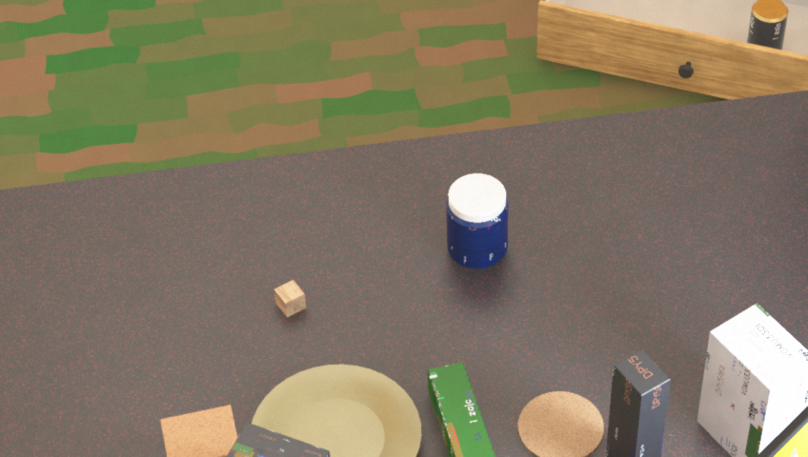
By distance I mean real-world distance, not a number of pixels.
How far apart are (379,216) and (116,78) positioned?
1.32 m

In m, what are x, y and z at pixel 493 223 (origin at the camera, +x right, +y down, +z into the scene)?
(0.106, -0.006, 2.280)

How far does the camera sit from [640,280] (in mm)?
2322

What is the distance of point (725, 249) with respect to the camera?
234.9 cm

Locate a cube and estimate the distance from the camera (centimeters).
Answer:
(290, 298), 228.6 centimeters

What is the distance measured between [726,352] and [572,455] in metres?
0.23

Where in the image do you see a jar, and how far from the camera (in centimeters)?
(476, 221), 227.3 centimeters

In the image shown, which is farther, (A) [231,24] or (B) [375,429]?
(A) [231,24]

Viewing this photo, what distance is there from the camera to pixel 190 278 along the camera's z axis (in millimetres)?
2347

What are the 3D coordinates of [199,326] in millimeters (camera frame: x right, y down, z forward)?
(-246, 118, 2297)

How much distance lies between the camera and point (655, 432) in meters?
2.05

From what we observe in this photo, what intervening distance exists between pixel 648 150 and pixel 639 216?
0.376 ft

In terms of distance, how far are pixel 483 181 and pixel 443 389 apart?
277mm

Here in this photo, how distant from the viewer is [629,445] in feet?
6.77

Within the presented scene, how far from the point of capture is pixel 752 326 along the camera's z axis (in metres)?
2.06

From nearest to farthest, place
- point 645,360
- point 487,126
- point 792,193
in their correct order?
point 645,360 < point 792,193 < point 487,126

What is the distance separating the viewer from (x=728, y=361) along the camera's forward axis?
6.731 ft

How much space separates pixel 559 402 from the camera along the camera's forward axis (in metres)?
2.20

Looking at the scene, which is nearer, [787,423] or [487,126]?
[787,423]
